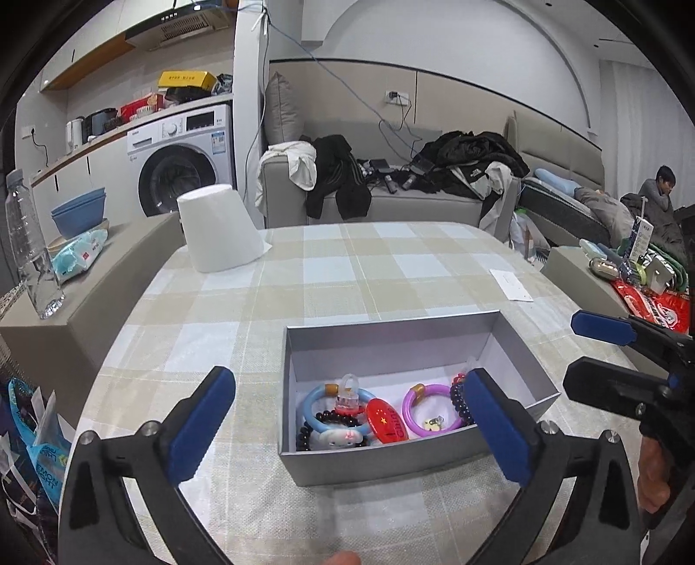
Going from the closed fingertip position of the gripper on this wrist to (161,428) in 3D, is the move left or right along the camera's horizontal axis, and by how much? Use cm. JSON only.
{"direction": "left", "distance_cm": 5.7}

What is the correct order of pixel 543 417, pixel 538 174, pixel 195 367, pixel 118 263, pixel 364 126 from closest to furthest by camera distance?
pixel 543 417
pixel 195 367
pixel 118 263
pixel 364 126
pixel 538 174

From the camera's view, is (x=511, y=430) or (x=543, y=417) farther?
(x=543, y=417)

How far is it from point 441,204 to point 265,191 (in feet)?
2.666

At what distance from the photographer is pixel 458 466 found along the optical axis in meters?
0.154

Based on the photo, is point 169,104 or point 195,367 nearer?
point 195,367

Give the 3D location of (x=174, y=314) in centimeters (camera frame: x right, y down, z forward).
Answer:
(-21.8, 2.3, 28.6)

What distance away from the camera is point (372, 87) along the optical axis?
1.381 meters

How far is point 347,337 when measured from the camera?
0.196 meters

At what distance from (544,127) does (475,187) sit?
1.414m

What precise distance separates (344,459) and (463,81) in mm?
2281

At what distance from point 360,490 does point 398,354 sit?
113mm

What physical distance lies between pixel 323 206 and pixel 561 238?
1621mm

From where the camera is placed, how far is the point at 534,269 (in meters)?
0.414

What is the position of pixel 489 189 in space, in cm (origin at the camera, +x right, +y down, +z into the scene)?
(73.9, -55.7, 117.8)

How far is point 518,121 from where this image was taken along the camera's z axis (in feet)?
4.797

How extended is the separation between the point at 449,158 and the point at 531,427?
58.32 inches

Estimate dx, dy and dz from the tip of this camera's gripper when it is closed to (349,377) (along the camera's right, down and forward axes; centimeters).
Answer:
(0.2, 2.7, 6.8)

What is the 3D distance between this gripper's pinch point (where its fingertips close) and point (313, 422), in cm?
7.3

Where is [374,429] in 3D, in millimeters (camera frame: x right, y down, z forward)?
(17, 87, 159)

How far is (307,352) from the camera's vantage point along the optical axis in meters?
0.199

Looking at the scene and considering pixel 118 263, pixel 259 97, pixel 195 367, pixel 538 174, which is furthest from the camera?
pixel 538 174

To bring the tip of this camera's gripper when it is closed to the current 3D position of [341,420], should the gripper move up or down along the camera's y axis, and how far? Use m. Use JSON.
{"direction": "down", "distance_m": 0.055}

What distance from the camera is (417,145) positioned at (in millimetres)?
1498

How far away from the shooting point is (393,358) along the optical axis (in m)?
0.217

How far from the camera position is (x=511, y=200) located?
3.923 feet

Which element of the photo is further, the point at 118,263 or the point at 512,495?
the point at 118,263
